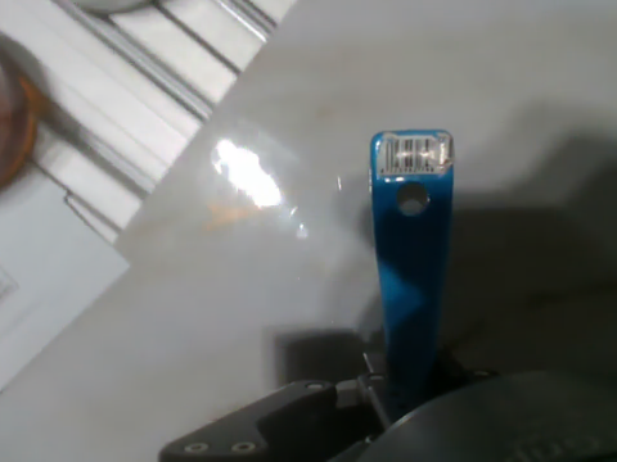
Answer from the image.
please estimate depth for pixel (286,181)
The camera sees pixel (286,181) at a depth of 10.2 in.
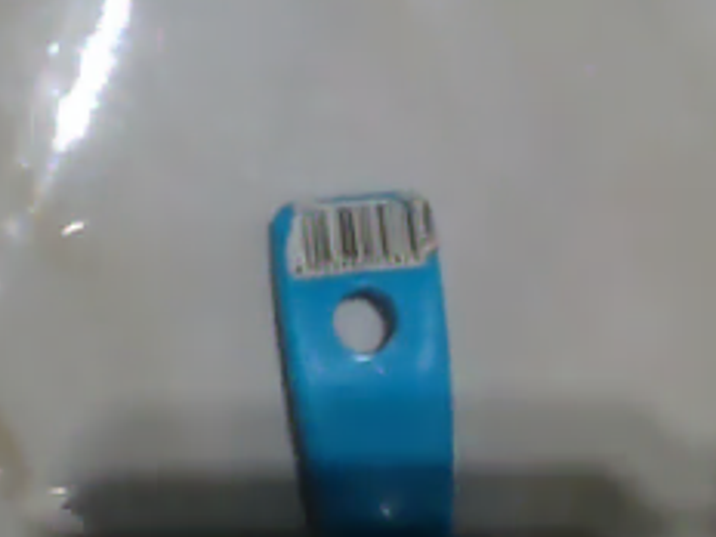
please estimate depth for pixel (445,421)
The camera sees pixel (445,421) at a depth of 8.3 in.
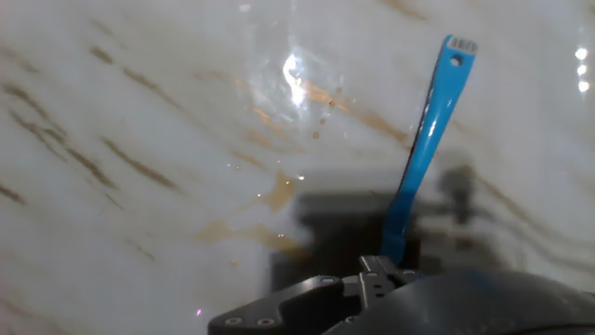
please estimate depth for pixel (354,133)
The camera sees pixel (354,133) at a depth of 13.3 in.
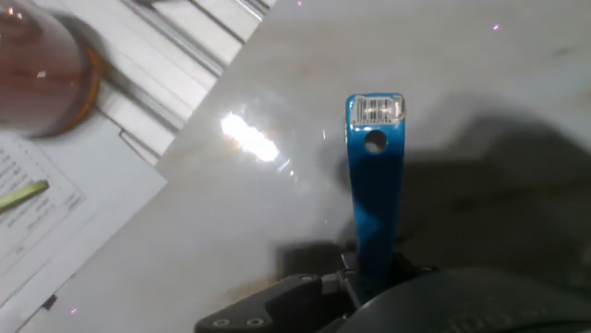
please estimate depth for pixel (268,196)
The camera sees pixel (268,196) at a depth of 10.2 in.
